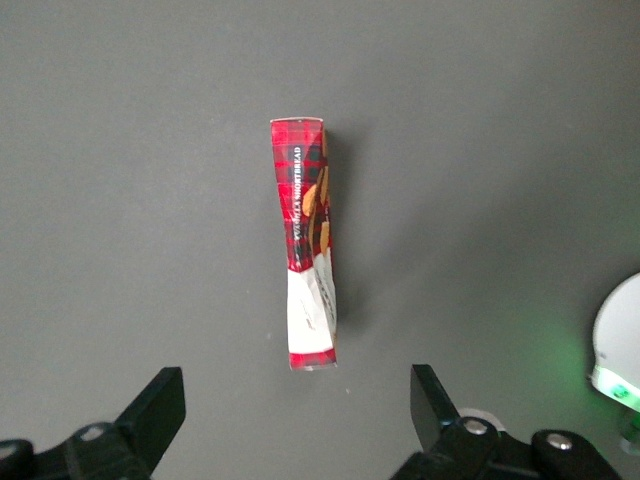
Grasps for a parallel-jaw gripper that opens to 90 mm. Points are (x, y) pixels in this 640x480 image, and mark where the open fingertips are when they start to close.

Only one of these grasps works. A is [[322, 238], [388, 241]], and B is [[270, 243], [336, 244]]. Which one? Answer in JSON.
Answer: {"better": "B", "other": "misses"}

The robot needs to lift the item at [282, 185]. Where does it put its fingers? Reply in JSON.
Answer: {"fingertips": [[276, 249], [330, 246]]}

